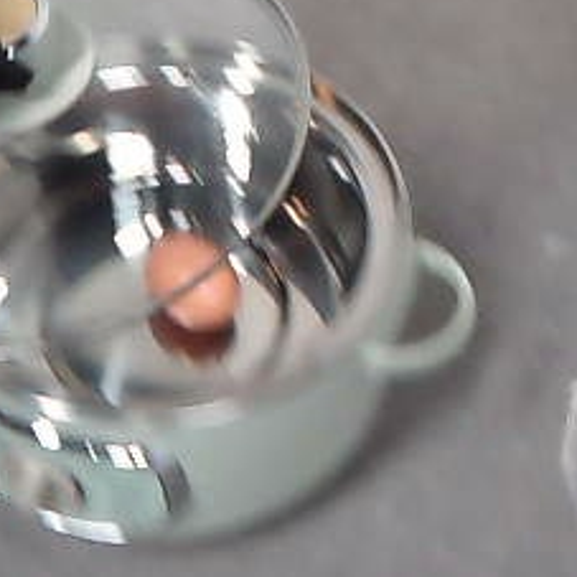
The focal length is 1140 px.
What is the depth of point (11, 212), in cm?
60.0
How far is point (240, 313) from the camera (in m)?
0.627
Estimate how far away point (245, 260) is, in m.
0.644
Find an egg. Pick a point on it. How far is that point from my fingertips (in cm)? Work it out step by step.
Where the fingertips would meet: pixel (232, 423), depth ~ 13.4 cm
Egg: pixel (189, 268), depth ~ 57.7 cm
Forward = object depth - fingertip depth = 57.7 - 13.4 = 44.3 cm
Right of the fingertips ~ -2.2 cm
Down from the fingertips ~ 0.7 cm
Straight-line distance = sqrt(forward**2 + right**2 + down**2) = sqrt(44.3**2 + (-2.2)**2 + 0.7**2) = 44.4 cm
